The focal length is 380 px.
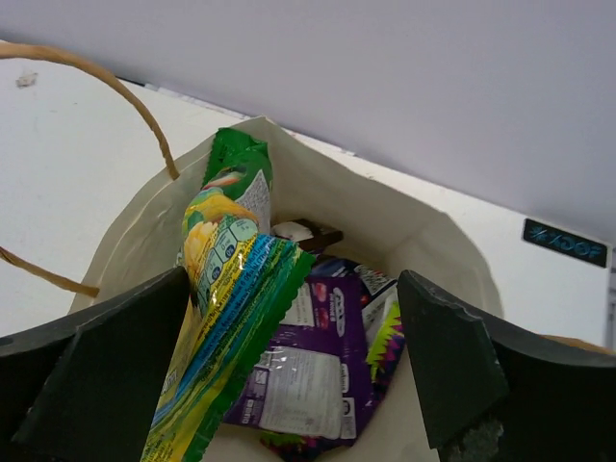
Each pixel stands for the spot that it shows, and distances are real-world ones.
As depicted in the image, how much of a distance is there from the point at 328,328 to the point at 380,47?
10.37 inches

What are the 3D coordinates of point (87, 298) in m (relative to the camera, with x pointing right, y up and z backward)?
(-0.104, -0.029, -0.175)

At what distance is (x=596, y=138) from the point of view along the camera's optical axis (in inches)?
14.14

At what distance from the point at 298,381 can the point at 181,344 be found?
6.24 inches

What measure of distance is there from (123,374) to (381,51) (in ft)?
1.172

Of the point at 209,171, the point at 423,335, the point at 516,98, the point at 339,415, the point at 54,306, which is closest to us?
the point at 423,335

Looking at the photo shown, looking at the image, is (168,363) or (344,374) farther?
(344,374)

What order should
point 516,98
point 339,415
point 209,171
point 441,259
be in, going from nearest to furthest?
point 209,171 → point 441,259 → point 339,415 → point 516,98

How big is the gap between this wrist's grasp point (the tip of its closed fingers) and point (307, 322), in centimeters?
15.7

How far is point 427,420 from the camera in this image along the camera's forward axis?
115 millimetres

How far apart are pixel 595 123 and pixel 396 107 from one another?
0.188 metres

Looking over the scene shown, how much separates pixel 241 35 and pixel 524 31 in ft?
0.886

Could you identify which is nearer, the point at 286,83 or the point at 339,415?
the point at 339,415

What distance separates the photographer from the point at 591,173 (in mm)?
400

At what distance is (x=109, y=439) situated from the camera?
9.2 centimetres

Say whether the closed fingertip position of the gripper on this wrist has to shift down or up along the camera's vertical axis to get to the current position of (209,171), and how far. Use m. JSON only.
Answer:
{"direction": "up", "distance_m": 0.053}

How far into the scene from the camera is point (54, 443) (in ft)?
0.243

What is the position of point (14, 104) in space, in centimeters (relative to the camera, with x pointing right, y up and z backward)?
(-41.0, 18.5, -52.0)

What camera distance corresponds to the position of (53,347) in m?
0.072

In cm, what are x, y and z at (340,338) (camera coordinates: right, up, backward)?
(2.6, -8.2, -30.5)

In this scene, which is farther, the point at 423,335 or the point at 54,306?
the point at 54,306

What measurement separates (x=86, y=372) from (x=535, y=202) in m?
0.521

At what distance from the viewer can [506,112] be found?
14.54 inches

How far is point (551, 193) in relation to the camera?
17.76 inches

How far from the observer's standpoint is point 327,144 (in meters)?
0.518

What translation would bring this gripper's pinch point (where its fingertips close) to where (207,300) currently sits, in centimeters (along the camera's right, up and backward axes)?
(-2.7, -0.5, 2.3)

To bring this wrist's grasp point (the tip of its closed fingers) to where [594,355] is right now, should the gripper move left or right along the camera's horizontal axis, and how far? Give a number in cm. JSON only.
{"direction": "right", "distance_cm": 5.9}
